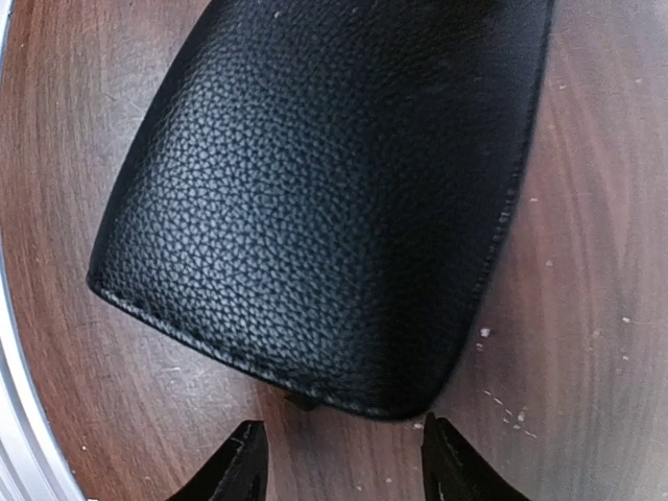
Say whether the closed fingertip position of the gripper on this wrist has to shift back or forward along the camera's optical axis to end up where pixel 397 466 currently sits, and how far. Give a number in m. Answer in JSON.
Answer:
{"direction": "forward", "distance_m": 0.031}

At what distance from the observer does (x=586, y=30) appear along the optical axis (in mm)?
126

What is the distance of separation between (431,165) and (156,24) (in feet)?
0.372

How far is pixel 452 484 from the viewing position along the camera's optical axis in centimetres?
6.3

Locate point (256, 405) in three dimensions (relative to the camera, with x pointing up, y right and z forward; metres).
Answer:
(-0.055, -0.029, 0.114)

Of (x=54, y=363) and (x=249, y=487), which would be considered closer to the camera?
(x=249, y=487)

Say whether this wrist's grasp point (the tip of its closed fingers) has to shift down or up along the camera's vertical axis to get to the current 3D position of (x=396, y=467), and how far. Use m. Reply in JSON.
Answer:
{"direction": "down", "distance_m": 0.033}

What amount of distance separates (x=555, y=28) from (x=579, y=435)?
0.664 feet

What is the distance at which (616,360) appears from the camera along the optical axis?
0.447 ft

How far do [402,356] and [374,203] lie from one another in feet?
0.118

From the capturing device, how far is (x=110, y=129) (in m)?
0.103

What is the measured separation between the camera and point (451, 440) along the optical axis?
75 millimetres

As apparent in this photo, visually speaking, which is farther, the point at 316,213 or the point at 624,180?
the point at 624,180

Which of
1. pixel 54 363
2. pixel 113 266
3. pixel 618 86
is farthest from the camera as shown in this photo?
pixel 618 86

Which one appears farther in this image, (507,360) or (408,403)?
(507,360)

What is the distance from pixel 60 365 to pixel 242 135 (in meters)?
0.117

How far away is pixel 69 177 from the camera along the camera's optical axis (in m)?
0.102

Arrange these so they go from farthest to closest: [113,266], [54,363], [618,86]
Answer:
[618,86] > [54,363] > [113,266]

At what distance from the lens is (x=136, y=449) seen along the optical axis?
0.358 ft

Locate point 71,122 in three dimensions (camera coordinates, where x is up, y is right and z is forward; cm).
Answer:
(4.7, -10.0, 10.0)

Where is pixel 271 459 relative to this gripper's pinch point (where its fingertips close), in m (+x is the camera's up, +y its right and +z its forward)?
(-0.025, -0.027, 0.024)

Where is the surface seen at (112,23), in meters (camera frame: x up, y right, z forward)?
(0.088, -0.089, 0.099)

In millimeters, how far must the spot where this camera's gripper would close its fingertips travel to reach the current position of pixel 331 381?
29

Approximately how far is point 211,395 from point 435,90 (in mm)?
119

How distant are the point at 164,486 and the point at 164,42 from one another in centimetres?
17.4

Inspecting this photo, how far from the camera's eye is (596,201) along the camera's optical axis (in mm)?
129

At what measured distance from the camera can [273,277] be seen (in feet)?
0.249
